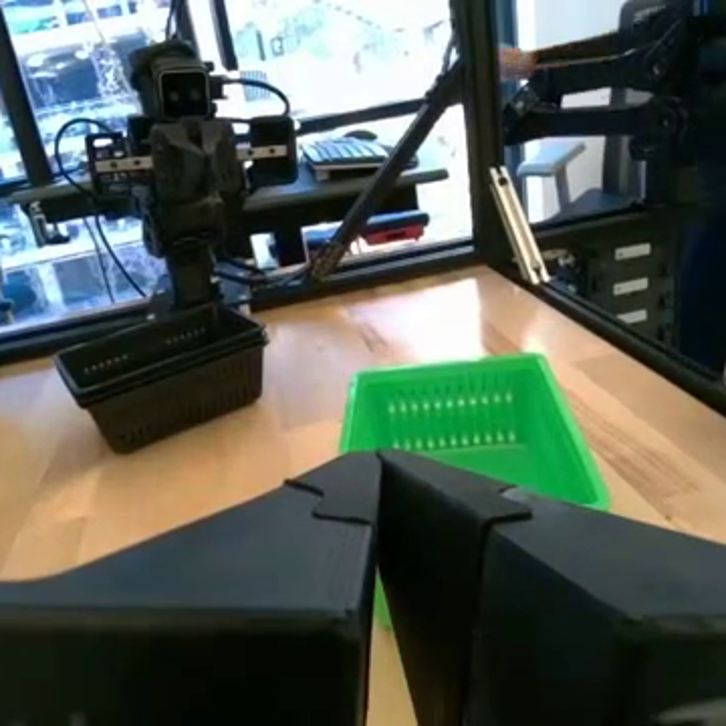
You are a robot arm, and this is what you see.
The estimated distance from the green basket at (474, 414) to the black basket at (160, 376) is 0.243 metres.
